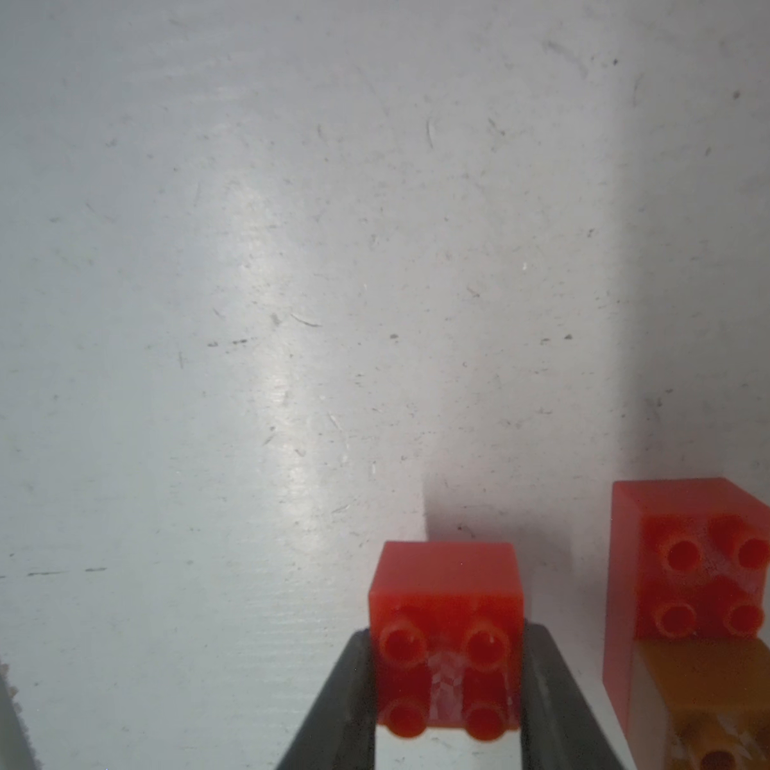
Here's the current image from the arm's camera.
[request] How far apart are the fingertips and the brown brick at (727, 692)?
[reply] My estimate: 62 millimeters.
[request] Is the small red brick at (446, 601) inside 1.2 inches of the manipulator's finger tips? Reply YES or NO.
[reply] YES
